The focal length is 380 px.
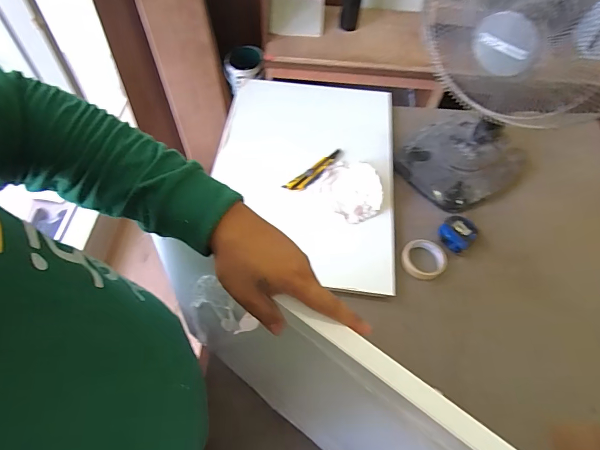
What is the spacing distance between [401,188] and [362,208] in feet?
0.46

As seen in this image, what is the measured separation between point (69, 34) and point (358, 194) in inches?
47.34

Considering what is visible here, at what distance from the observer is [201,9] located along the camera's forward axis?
4.439 feet

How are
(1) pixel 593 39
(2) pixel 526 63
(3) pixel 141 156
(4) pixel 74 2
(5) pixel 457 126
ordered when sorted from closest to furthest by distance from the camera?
(3) pixel 141 156, (2) pixel 526 63, (5) pixel 457 126, (4) pixel 74 2, (1) pixel 593 39

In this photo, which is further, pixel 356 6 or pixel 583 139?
pixel 356 6

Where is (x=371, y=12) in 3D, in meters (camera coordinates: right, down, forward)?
(0.309, -0.927, 1.695)

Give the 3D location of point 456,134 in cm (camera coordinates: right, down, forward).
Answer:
(39.7, -22.9, 100.0)

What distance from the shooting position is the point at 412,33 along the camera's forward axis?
1.61m

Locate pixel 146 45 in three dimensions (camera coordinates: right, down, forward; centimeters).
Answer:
(-54.8, -64.1, 134.3)

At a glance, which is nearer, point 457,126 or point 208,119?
point 457,126

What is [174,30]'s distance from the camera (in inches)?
51.85

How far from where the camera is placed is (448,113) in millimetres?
1096

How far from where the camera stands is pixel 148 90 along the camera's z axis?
145.8 cm

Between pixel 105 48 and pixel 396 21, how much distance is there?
1171mm

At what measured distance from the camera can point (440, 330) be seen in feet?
2.54

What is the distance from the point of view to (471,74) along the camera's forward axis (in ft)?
5.09

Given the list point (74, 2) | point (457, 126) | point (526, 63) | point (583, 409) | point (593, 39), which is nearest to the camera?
point (526, 63)

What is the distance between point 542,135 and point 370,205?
555 millimetres

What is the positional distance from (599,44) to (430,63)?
1.896 ft

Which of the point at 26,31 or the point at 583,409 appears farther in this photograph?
the point at 26,31

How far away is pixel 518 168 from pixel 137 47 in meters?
1.29

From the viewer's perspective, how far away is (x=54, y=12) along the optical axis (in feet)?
4.17

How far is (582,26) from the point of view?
1.41 meters
